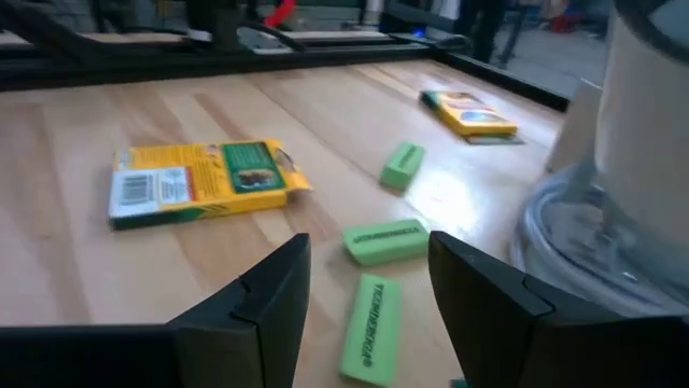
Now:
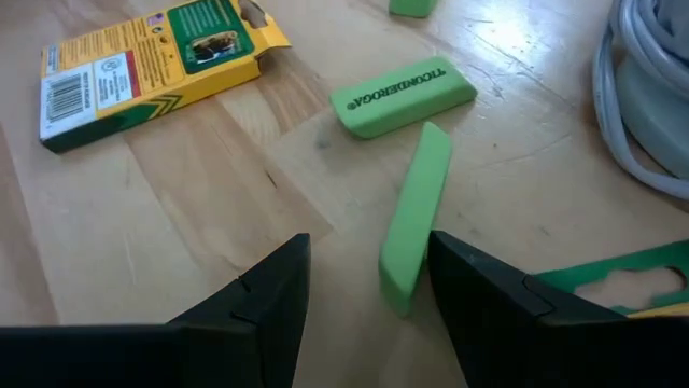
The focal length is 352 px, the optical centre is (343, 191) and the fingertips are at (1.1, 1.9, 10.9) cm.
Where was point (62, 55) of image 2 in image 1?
[133, 158]
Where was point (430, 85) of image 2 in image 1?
[408, 237]
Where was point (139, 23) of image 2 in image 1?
[196, 148]
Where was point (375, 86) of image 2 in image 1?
[372, 230]
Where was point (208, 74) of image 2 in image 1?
[249, 197]
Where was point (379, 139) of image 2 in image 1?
[372, 268]
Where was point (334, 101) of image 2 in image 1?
[344, 235]
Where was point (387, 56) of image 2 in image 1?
[377, 211]
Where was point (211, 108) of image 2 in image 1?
[246, 221]
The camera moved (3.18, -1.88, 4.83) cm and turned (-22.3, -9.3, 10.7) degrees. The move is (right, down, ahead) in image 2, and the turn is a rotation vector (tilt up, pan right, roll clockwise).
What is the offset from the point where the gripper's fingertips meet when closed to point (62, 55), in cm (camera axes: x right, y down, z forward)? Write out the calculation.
Match in image 1: (133, 158)
Lens distortion: small
Without the rotation = (133, 158) rotated by (22.3, 9.3, -10.7) degrees = (174, 54)
Shift in x = 174 - 62 = 112 px
Pixels from centre = 174 - 343 = -169 px
Depth = (focal length * move right - pixels from centre * move ahead) / shift = (352 * 3.18 - (-169) * 4.83) / 112 = (1119.36 - (-816.27)) / 112 = 1935.63 / 112 = 17.3 cm
Right of the camera ~ -14.0 cm
Down from the camera ~ -6.8 cm
Offset = (right, down, depth) - fingertips = (-14.0, -6.8, 17.3) - (1.1, 1.9, 10.9) = (-15.1, -8.7, 6.4) cm
Between the fingers? no
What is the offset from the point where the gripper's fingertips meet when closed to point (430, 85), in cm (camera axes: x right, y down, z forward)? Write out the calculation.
Match in image 1: (408, 237)
Lens distortion: small
Without the rotation = (408, 237) rotated by (22.3, 9.3, -10.7) degrees = (468, 77)
Shift in x = 468 - 430 = 38 px
Pixels from centre = 468 - 343 = 125 px
Depth = (focal length * move right - pixels from centre * move ahead) / shift = (352 * 3.18 - 125 * 4.83) / 38 = (1119.36 - 603.75) / 38 = 515.61 / 38 = 13.6 cm
Right of the camera = (x - centre x) * depth / focal length = (430 - 343) * 13.6 / 352 = 3.4 cm
Down from the camera = (y - centre y) * depth / focal length = (85 - 191) * 13.6 / 352 = -4.1 cm
Offset = (right, down, depth) - fingertips = (3.4, -4.1, 13.6) - (1.1, 1.9, 10.9) = (2.3, -6.0, 2.7) cm
Between the fingers? no
